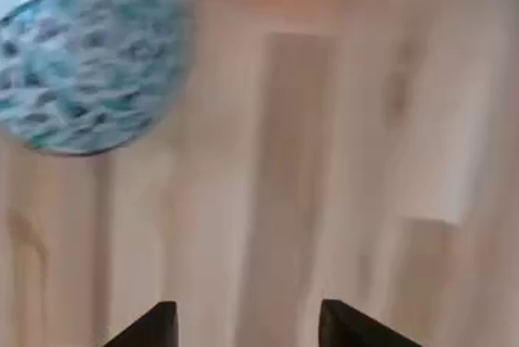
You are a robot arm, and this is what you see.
[INFO] side shift to align with the patterned bowl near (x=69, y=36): 78 mm to the left
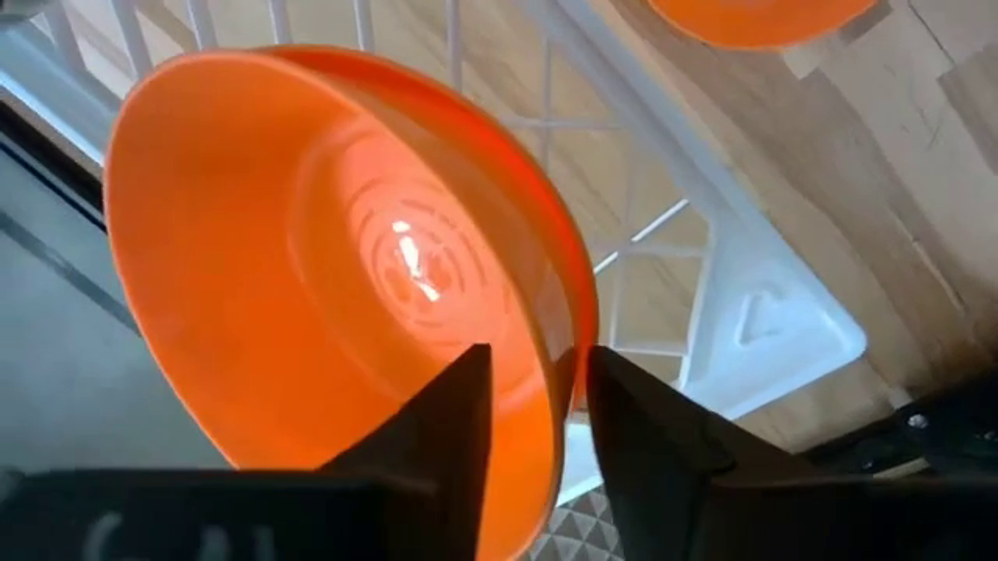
[INFO] side shift to align with the orange mini bowl near (x=348, y=240): 57 mm to the left
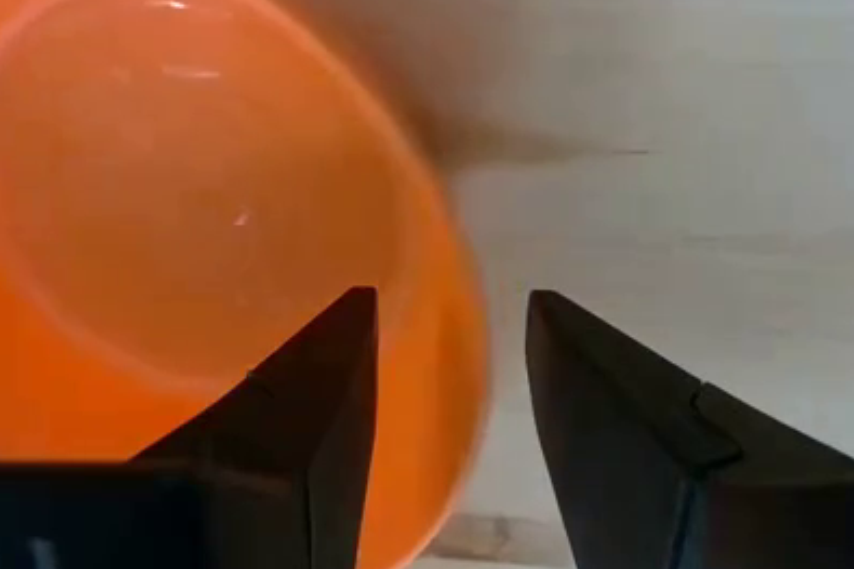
[INFO] side shift to align with the orange mini bowl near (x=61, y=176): 78 mm to the left
